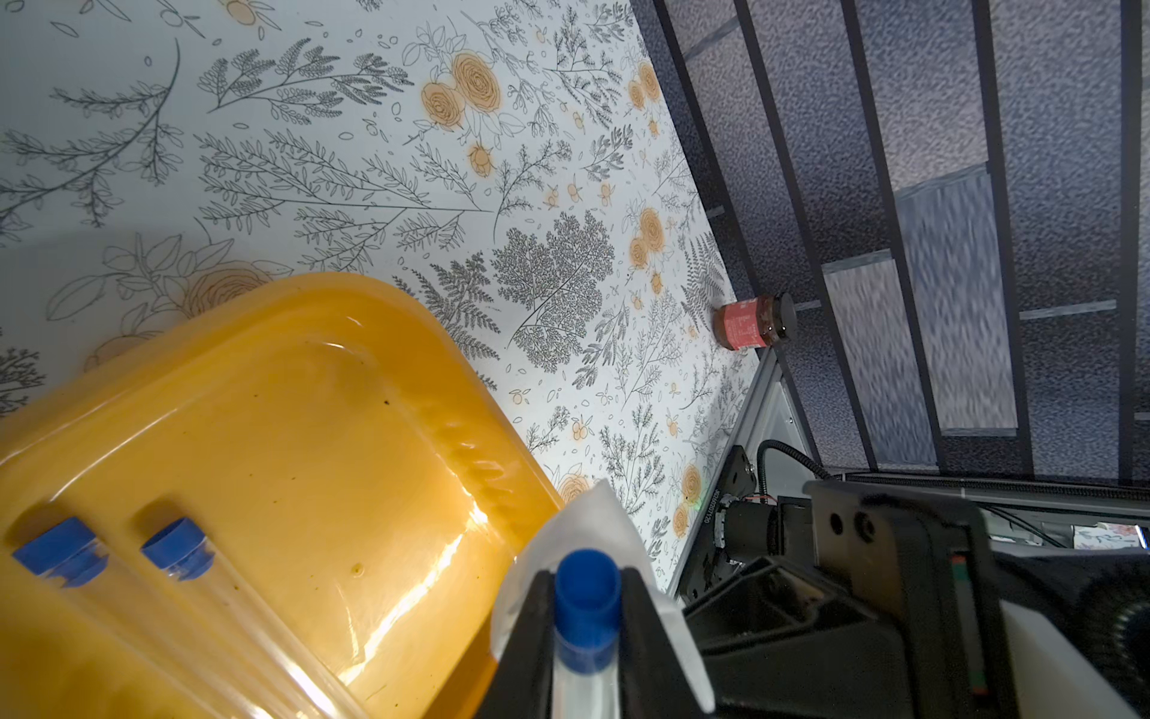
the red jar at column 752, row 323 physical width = 0.05 m
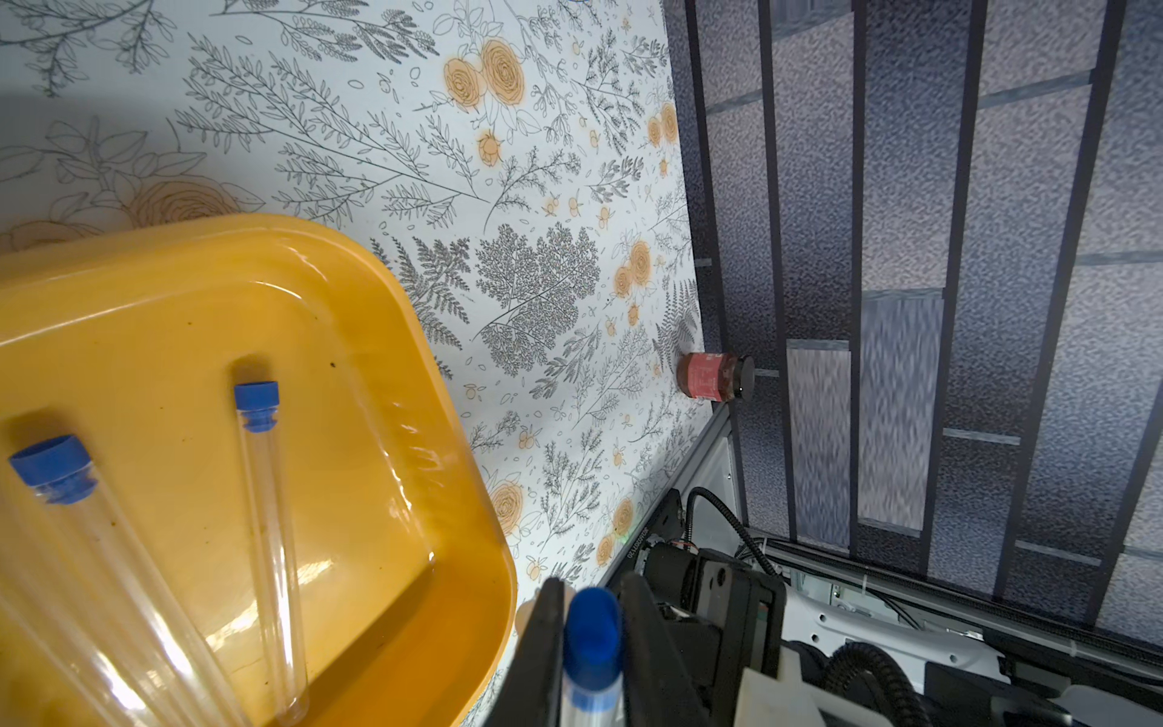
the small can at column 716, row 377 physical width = 0.05 m
